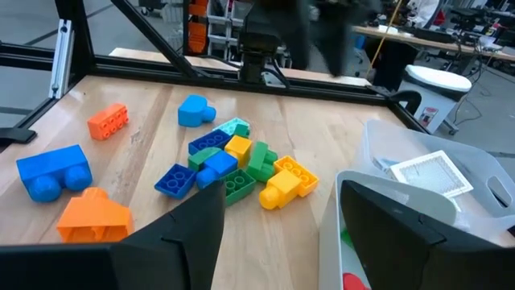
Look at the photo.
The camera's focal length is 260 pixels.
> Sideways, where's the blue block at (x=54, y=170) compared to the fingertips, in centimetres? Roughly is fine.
My estimate is 24 centimetres to the left.
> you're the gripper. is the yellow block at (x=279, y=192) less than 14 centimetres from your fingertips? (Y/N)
N
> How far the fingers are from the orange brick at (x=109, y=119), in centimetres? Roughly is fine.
Roughly 38 centimetres.
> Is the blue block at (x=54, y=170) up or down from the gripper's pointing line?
It's down in the gripper's frame.
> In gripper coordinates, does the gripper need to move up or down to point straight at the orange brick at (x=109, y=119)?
It's down in the gripper's frame.
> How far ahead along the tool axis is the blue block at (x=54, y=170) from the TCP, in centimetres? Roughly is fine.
17 centimetres more.
